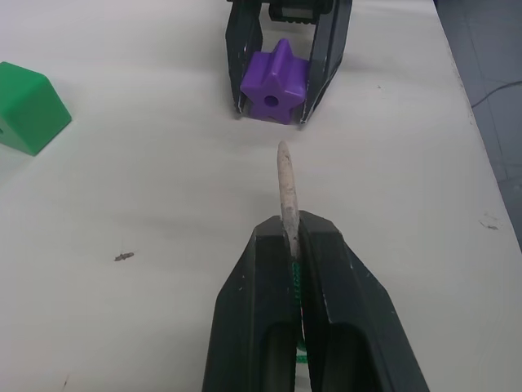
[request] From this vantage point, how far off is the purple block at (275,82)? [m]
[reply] I'd estimate 0.152 m.
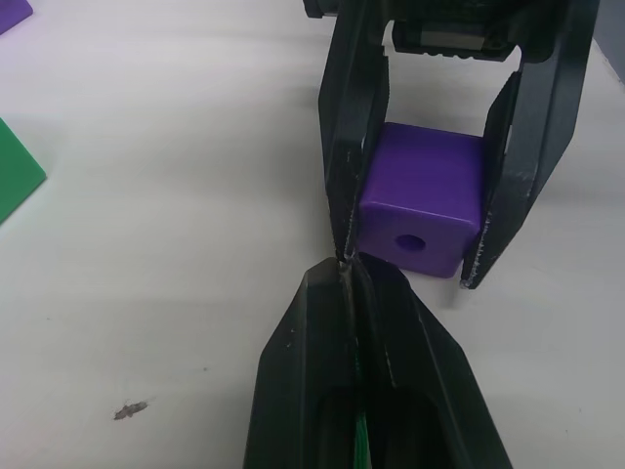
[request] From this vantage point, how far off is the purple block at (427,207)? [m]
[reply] I'd estimate 0.089 m.
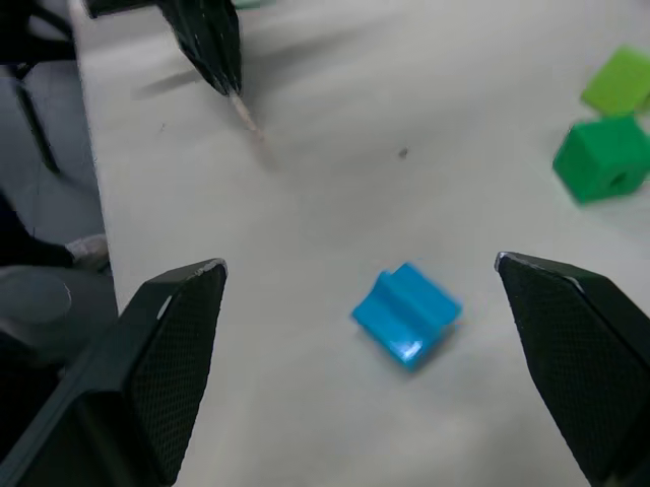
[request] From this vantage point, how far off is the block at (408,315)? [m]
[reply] I'd estimate 0.149 m.
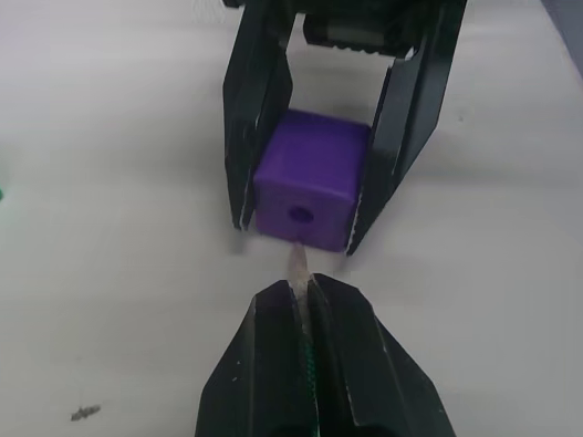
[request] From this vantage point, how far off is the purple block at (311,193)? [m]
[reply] I'd estimate 0.128 m.
